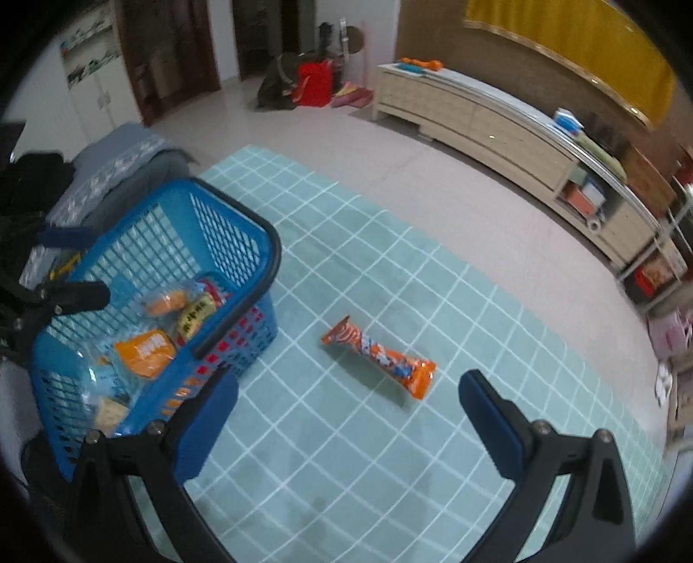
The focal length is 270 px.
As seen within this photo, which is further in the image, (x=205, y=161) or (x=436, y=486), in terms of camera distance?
(x=205, y=161)

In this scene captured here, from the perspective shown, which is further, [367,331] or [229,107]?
[229,107]

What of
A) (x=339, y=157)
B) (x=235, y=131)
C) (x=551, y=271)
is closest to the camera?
(x=551, y=271)

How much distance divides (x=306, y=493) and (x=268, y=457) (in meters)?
0.049

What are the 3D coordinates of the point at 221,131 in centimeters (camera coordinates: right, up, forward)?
(-82.5, 105.5, 133.1)

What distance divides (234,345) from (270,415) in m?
0.088

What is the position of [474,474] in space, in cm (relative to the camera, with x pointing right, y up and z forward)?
(12.6, -18.0, 19.8)

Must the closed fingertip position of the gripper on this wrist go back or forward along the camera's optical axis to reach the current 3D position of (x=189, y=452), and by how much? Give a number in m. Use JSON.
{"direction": "back", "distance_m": 0.068}

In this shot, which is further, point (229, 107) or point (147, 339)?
point (229, 107)

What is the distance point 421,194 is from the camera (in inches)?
40.39

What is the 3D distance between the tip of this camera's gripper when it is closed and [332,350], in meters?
0.132

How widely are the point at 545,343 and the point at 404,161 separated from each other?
1.114m

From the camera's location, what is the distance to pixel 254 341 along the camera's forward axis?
0.215 meters

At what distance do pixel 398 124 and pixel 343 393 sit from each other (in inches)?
62.33

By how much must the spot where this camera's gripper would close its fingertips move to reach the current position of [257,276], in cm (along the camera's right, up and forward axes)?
(-5.5, 4.7, 2.1)

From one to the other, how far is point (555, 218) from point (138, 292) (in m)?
1.583

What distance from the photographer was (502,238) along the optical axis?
0.934 meters

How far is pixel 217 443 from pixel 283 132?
1528mm

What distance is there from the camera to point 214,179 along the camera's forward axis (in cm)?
38.5

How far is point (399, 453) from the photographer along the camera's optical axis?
21.2 centimetres

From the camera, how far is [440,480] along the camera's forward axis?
0.649 feet

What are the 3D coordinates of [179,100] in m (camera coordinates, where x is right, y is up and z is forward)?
(-1.842, 2.107, 1.841)

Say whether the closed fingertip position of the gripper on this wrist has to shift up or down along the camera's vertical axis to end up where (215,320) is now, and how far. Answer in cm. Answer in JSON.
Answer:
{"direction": "up", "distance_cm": 2.2}

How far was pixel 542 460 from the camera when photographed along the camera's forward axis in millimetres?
48

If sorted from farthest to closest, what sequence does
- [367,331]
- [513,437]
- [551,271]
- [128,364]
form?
[551,271] → [367,331] → [128,364] → [513,437]

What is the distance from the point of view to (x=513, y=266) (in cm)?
87.3

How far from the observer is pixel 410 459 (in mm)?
209
